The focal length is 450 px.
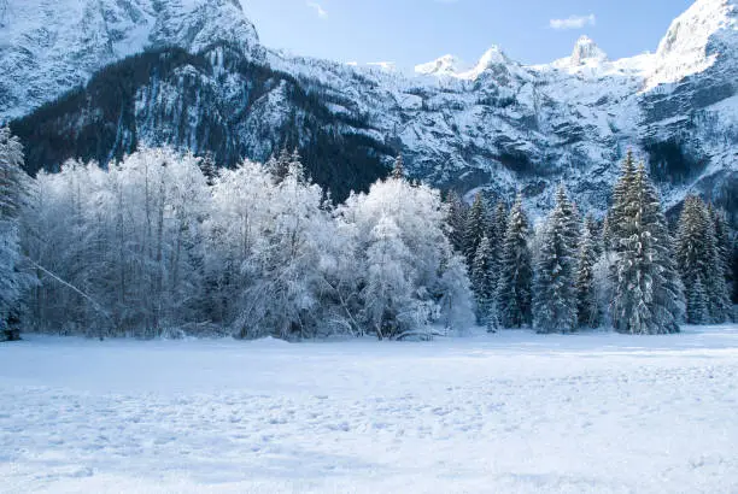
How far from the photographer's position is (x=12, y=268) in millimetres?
21531

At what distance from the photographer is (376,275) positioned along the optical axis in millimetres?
27562

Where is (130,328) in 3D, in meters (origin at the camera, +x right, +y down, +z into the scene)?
(-13.51, 4.62, 25.80)

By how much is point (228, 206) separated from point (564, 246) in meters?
26.5

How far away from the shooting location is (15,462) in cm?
521

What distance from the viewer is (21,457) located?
17.7 feet

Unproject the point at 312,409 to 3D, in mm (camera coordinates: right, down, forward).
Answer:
(-1042, 3013, 8445)

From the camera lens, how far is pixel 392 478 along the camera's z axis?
5.00 meters

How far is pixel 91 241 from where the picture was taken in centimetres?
2703

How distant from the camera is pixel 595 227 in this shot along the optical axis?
5619cm

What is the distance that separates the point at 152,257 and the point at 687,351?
28389 mm

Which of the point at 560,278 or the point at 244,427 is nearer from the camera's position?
the point at 244,427

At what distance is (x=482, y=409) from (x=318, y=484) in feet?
15.2

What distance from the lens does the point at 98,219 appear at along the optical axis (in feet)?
88.8

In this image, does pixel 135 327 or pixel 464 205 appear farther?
pixel 464 205

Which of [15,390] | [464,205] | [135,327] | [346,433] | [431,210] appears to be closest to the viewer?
[346,433]

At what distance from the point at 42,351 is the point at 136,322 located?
9.62 meters

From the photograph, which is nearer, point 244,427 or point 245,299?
point 244,427

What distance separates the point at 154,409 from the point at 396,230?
21.2 m

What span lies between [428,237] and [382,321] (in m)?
6.54

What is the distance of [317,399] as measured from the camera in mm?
9359

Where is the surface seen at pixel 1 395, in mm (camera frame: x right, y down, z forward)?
(-7048, 2858, 8727)

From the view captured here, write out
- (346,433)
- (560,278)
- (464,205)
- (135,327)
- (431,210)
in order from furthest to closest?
(464,205), (560,278), (431,210), (135,327), (346,433)
